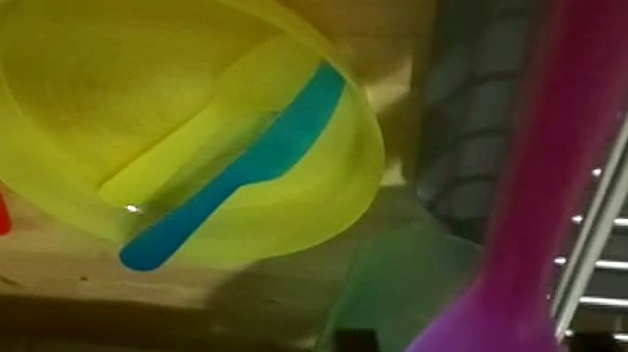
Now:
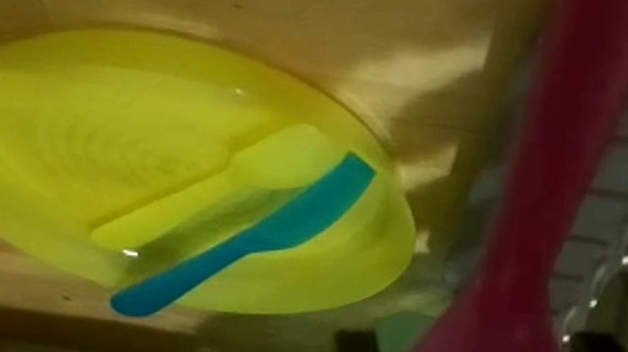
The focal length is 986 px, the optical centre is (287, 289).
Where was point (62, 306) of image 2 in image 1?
[80, 289]
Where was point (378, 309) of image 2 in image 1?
[367, 250]
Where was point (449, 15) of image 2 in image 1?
out of view
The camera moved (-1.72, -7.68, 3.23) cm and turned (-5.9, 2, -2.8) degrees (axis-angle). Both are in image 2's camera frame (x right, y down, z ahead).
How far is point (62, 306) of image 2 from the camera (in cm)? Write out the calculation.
In image 1: (80, 289)
Lens distortion: small
With the camera's turn undone = (80, 289) rotated by (5.9, -2, 2.8) degrees = (45, 176)
Parallax in y = 176 - 306 = -130 px
Pixels from centre = 176 - 289 = -113 px
Depth = (focal length * move down - pixels from centre * move ahead) / parallax = (986 * (-7.68) - (-113) * 3.23) / (-130) = (-7572.48 - (-364.99)) / (-130) = -7207.49 / (-130) = 55.4 cm
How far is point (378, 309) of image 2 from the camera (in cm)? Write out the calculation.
In image 1: (367, 250)
Lens distortion: small
With the camera's turn undone = (367, 250) rotated by (5.9, -2, 2.8) degrees = (337, 151)
Parallax in y = 151 - 309 = -158 px
Pixels from centre = 151 - 289 = -138 px
Depth = (focal length * move down - pixels from centre * move ahead) / parallax = (986 * (-7.68) - (-138) * 3.23) / (-158) = (-7572.48 - (-445.74)) / (-158) = -7126.74 / (-158) = 45.1 cm
